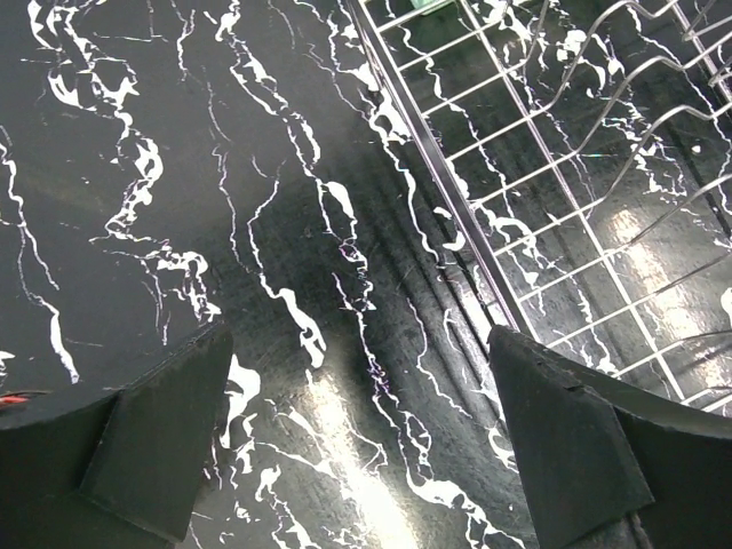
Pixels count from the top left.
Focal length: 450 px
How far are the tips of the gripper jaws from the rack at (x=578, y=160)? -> 21.0 centimetres
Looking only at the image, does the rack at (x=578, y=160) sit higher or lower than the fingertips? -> higher
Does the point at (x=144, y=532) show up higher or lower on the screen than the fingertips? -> lower
